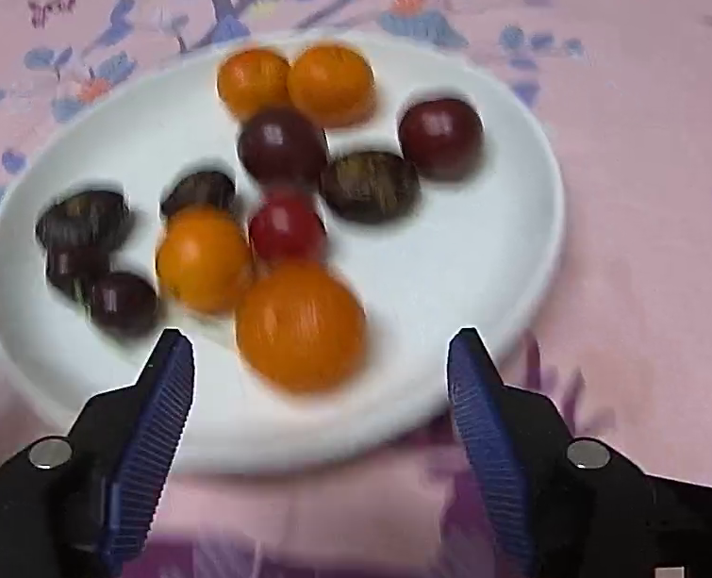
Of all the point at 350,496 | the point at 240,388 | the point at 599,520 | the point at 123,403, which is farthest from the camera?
the point at 240,388

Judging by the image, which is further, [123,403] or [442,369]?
[442,369]

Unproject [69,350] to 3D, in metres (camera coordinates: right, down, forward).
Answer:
(-0.116, 0.028, 0.217)

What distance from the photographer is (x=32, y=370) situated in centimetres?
18.9

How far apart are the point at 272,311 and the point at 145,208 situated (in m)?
0.127

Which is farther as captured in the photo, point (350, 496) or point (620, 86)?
point (620, 86)

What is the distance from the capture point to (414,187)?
245mm

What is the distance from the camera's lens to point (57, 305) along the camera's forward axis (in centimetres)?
23.3

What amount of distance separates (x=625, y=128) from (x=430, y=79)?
0.109 m

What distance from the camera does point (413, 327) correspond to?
21.8cm

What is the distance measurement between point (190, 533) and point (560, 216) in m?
0.171

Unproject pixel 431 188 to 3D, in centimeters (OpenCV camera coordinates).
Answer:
(3.5, -4.5, 26.0)

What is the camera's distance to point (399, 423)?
6.40 inches

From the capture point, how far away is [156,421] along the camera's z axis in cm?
9.5

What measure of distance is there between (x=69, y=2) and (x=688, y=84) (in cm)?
52.7

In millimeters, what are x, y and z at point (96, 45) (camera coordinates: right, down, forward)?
(-203, -185, 392)

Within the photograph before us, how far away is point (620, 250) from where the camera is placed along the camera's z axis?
0.758 feet

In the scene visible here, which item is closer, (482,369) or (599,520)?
(599,520)

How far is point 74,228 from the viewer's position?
0.777 ft

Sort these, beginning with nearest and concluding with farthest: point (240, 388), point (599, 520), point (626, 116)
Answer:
point (599, 520) < point (240, 388) < point (626, 116)

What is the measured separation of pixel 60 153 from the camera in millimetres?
276

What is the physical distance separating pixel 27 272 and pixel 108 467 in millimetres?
196

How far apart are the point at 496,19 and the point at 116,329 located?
0.306 meters
